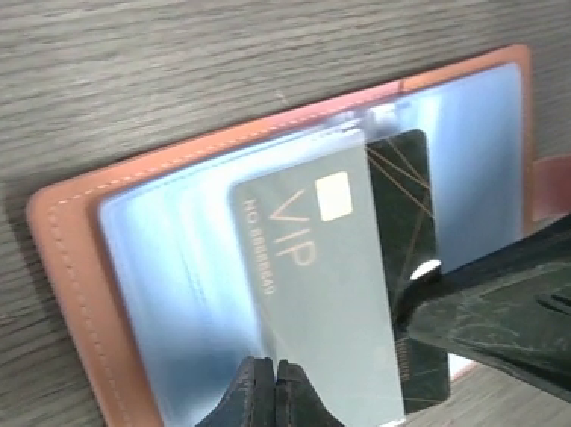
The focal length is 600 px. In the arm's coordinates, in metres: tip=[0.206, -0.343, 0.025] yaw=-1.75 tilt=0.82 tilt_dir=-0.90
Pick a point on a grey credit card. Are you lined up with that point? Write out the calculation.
Grey credit card: pixel (306, 217)
Spot straight below the gripper: (246, 360)
Offset right in the image ≈ 0.012 m
Offset up in the image ≈ 0.038 m
Image right, in the arm's axes = (cos(yaw), sin(yaw)) = (cos(-1.75), sin(-1.75)) = (-0.178, -0.984)
Image up, in the arm's axes = (-sin(yaw), cos(yaw)) = (0.984, -0.178)
Move = offset right * image right + offset up * image up = 0.012 * (-0.178, -0.984) + 0.038 * (0.984, -0.178) = (0.035, -0.019) m
New position = tip + move = (0.206, -0.343) + (0.035, -0.019) = (0.241, -0.362) m
Distance to move = sqrt(0.035^2 + (-0.019)^2) = 0.040 m
Lined up (within 0.02 m)? 0.040 >= 0.02, so no
